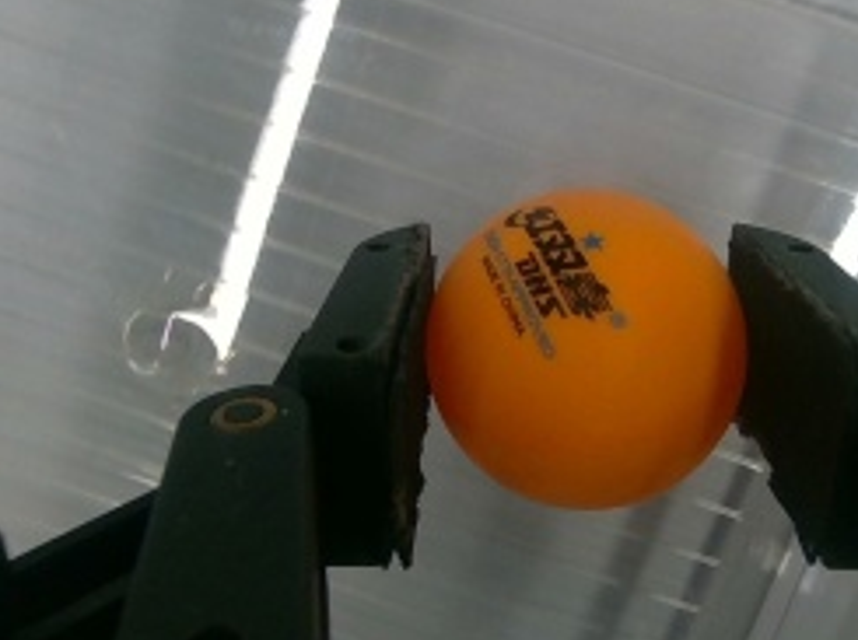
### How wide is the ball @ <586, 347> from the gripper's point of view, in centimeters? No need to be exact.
4 cm

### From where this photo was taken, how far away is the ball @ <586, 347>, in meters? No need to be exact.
0.08 m

